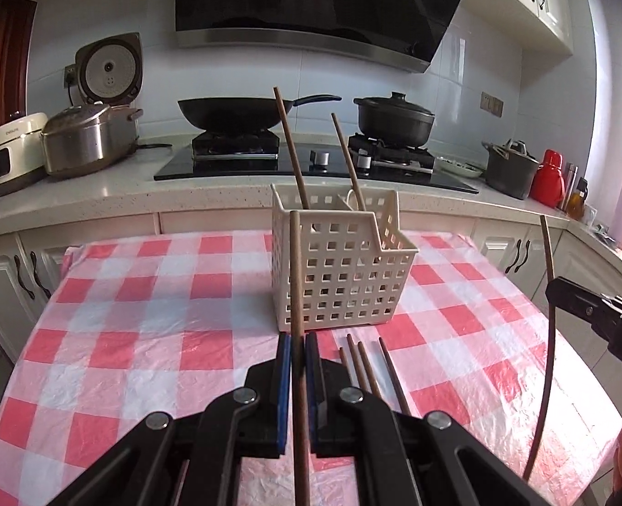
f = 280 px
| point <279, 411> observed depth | 0.07 m |
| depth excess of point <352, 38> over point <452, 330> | 0.42 m |
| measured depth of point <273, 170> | 0.55 m |
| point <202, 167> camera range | 0.55 m |
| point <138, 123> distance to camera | 0.83 m |
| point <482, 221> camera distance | 0.66 m |
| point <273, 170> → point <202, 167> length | 0.15 m |
